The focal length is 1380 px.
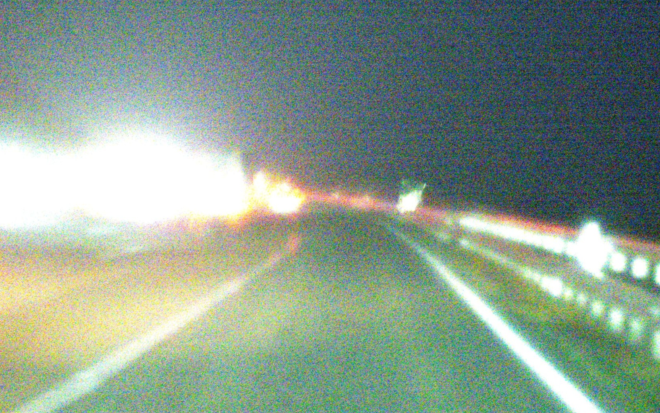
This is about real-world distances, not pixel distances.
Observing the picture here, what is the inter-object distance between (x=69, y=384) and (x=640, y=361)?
5.66 m

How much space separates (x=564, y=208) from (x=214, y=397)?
23.7 feet

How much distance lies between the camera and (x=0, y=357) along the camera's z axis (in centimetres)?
1232

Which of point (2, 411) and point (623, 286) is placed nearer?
point (2, 411)

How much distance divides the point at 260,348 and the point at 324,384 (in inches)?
89.5

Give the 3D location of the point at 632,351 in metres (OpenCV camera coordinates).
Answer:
(3.09, 1.47, 14.08)

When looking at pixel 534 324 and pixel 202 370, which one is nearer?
pixel 202 370

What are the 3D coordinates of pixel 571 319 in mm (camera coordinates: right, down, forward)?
(3023, 1403, 17283)

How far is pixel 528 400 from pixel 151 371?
10.5 ft

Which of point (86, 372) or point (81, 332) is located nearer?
point (86, 372)

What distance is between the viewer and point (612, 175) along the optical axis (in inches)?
636

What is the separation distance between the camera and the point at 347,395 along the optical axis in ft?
33.6

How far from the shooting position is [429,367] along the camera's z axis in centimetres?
1223

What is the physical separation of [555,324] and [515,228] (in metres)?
13.3

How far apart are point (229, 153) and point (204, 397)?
68566mm

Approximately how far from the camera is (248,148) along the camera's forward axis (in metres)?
78.3

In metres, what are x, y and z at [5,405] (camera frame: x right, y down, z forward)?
(-2.28, 1.39, 9.70)

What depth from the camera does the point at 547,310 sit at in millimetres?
18769

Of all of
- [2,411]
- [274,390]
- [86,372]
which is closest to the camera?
[2,411]

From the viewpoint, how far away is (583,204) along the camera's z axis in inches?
640

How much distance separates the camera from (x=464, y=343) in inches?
557

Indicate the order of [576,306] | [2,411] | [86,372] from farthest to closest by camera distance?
1. [576,306]
2. [86,372]
3. [2,411]

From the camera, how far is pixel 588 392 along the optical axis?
10.7 meters
